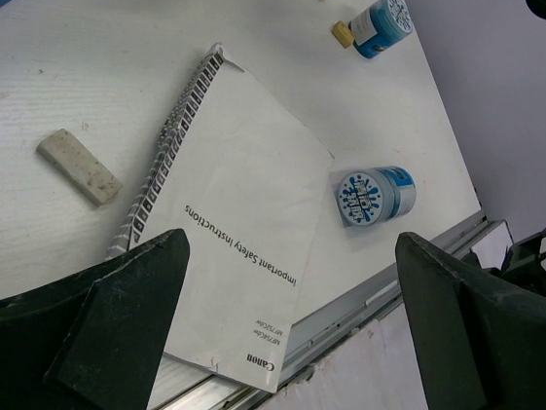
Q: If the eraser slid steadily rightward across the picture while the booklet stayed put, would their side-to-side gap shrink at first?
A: yes
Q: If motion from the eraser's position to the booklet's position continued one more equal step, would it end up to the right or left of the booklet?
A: right
